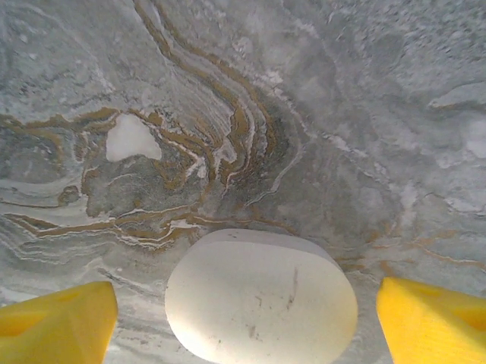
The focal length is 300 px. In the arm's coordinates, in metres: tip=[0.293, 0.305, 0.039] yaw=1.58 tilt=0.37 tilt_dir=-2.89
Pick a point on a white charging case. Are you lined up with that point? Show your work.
White charging case: at (262, 303)
Spot straight below the gripper: (247, 294)
Gap right in the image ≈ 0.004 m
Gap up in the image ≈ 0.000 m
Image right, in the arm's axes = (cos(yaw), sin(yaw)) = (cos(1.58), sin(1.58)) = (-0.009, 1.000)
Image up, in the arm's axes = (-sin(yaw), cos(yaw)) = (-1.000, -0.009)
Move = gap right × image right + gap up × image up = 0.004 × (-0.009, 1.000) + 0.000 × (-1.000, -0.009) = (0.000, 0.004) m
Target = tip + move = (0.293, 0.305) + (0.000, 0.004) = (0.293, 0.309) m
Distance to move = √(0.000² + 0.004²) = 0.004 m
Lined up (within 0.02 m)? 0.004 < 0.02, so yes
